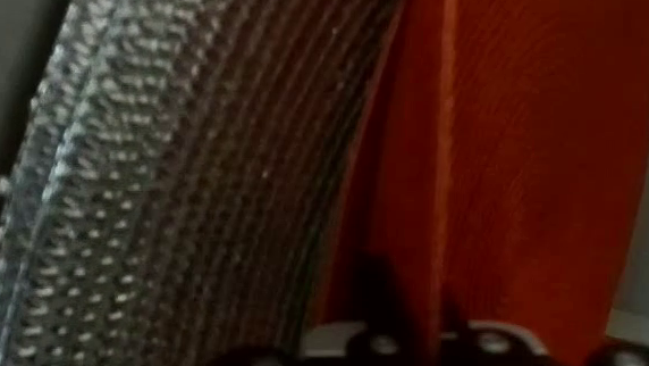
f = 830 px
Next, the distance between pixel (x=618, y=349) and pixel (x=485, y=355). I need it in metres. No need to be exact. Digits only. 0.02
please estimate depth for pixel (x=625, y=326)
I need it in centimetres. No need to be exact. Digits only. 63
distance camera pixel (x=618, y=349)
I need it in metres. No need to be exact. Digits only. 0.13
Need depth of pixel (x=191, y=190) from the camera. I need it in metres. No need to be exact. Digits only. 0.16
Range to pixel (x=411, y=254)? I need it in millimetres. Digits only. 152
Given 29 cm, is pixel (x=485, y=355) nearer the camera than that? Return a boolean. true
